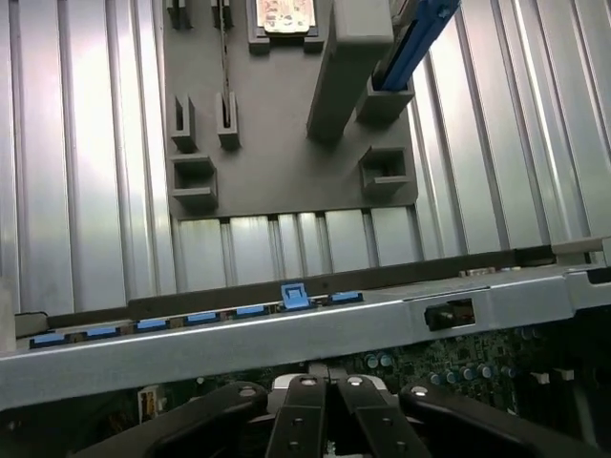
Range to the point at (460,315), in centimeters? 14.4 cm
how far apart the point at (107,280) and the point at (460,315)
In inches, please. 10.3 in
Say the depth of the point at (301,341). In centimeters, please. 13.7 cm
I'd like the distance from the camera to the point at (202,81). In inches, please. 12.6 in
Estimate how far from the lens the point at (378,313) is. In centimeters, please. 14.0 cm
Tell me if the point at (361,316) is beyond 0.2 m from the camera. no
